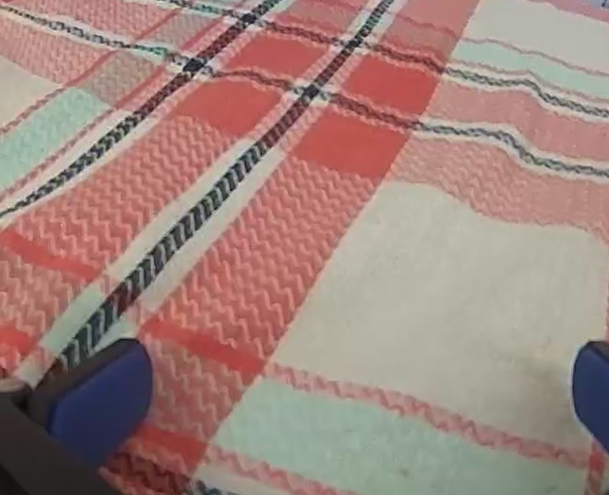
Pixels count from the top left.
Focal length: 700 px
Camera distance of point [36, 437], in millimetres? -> I'd say 83 millimetres.
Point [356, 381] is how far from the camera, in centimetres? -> It's 15.6 centimetres away.
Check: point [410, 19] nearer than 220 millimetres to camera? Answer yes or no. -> no
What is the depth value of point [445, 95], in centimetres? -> Roughly 26.3 centimetres.
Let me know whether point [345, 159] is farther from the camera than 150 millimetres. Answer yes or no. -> yes
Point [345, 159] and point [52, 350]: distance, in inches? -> Roughly 4.4 inches in a straight line.
